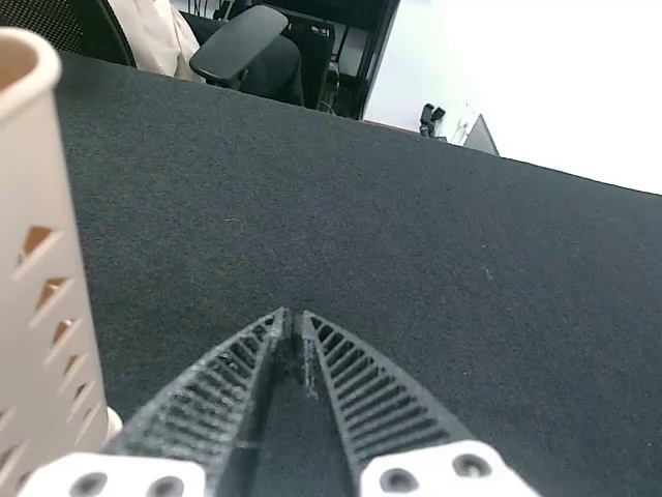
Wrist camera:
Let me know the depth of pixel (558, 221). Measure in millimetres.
431 mm

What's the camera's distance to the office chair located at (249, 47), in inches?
25.3 in

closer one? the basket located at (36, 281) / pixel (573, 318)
the basket located at (36, 281)

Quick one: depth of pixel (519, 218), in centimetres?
41.8 cm

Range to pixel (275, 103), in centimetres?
44.7 cm

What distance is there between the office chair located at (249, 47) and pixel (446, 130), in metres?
1.363 m

